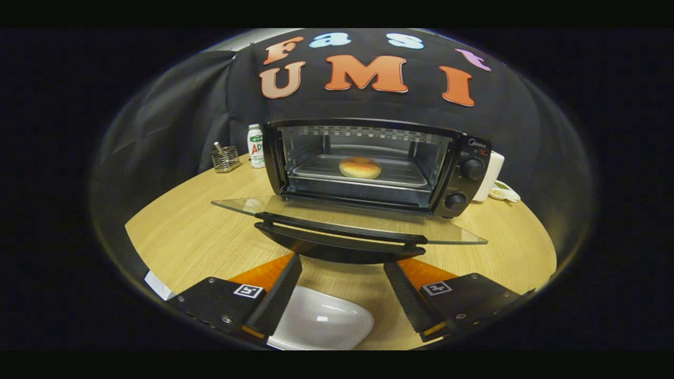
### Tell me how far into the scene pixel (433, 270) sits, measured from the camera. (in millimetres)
101 mm.

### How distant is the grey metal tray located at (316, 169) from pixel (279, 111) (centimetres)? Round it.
72 cm.

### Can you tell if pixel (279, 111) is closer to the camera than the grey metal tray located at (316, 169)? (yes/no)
No.

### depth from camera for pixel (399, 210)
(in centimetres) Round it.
29 cm.

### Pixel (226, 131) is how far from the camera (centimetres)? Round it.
88 cm.

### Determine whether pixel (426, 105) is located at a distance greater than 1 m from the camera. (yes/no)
No.

